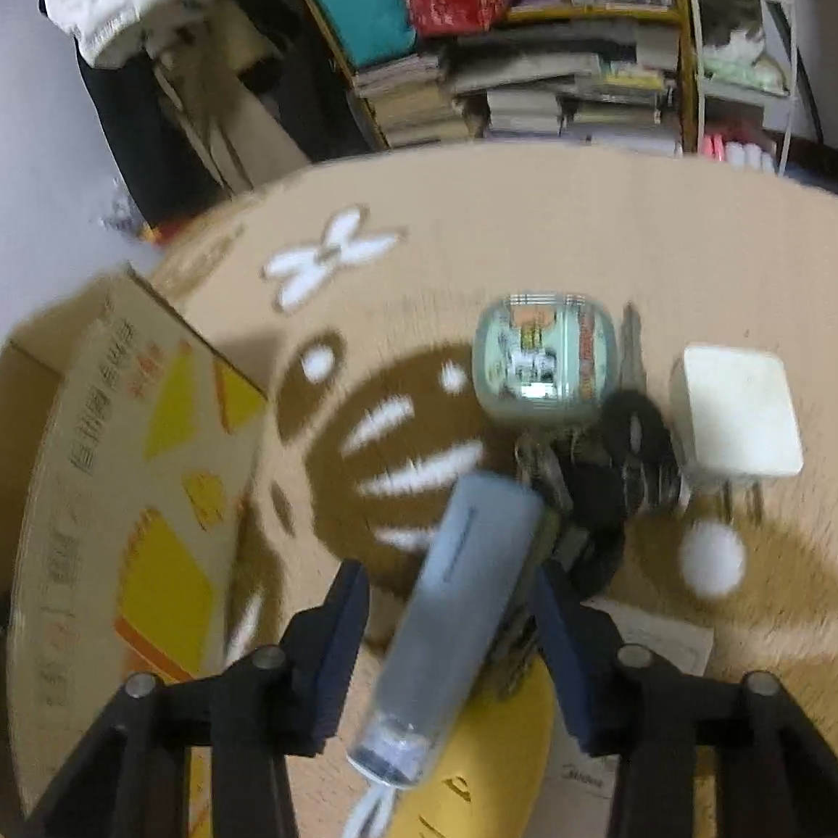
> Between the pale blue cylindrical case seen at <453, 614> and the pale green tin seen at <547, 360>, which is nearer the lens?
It's the pale blue cylindrical case.
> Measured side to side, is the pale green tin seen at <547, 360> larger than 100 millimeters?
no
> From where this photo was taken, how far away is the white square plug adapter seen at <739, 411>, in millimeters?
Estimated at 135 millimeters.
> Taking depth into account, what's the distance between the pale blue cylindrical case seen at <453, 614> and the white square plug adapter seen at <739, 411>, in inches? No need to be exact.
It comes to 5 inches.
